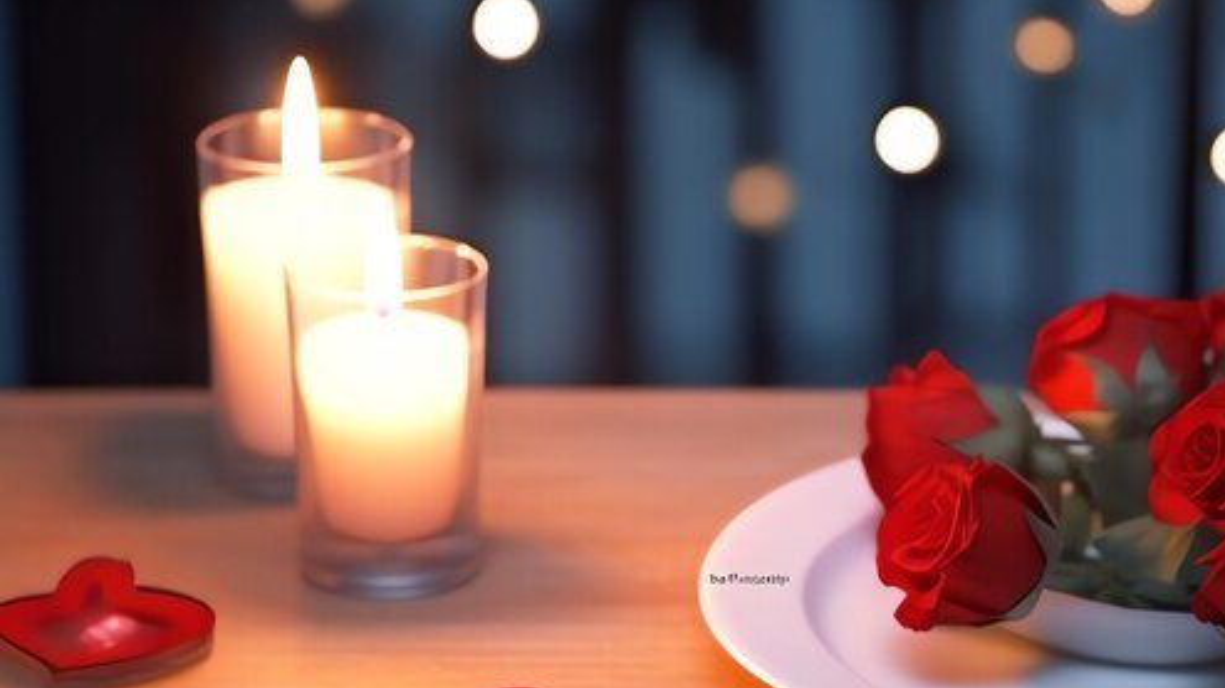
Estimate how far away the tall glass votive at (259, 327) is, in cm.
139.5
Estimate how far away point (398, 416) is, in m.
1.313
